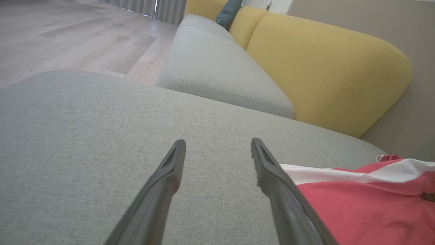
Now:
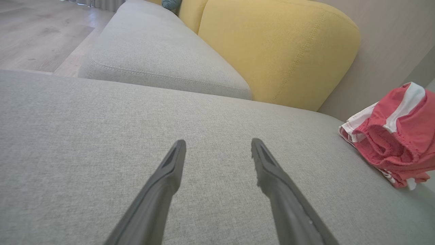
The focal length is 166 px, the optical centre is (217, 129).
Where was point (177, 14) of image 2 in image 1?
[228, 30]
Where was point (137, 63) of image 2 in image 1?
[203, 79]
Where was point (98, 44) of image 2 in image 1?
[174, 60]
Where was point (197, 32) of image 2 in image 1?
[246, 49]
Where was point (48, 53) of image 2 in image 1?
[122, 58]
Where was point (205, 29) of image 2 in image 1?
[254, 47]
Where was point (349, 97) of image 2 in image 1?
[395, 128]
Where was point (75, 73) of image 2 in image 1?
[142, 77]
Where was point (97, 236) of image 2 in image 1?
[208, 192]
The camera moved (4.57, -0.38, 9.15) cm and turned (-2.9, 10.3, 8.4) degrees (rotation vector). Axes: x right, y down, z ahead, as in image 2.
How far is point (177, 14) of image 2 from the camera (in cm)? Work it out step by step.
Match in image 1: (228, 30)
Lens distortion: small
With the camera's turn undone = (228, 30) rotated by (2.9, -10.3, -8.4) degrees = (182, 19)
Disparity in x = 182 - 177 = 5 px, too small to triangulate
Depth by eye ≈ 195.9 cm
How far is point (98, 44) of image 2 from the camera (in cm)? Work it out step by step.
Match in image 1: (174, 60)
Lens distortion: too large to triangulate
Depth by eye ≈ 48.5 cm
